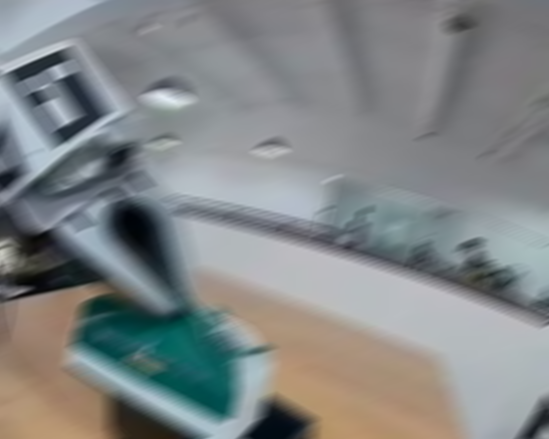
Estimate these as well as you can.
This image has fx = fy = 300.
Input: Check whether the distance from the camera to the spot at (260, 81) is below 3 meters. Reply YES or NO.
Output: NO
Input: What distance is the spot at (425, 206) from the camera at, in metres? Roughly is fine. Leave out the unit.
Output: 6.0
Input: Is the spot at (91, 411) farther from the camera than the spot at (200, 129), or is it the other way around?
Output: spot at (200, 129)
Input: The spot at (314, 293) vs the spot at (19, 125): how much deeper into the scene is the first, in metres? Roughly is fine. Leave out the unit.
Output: 1.0
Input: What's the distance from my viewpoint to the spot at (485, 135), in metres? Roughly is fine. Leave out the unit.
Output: 5.4
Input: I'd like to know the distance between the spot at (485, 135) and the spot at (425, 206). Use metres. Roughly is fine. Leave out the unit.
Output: 1.8
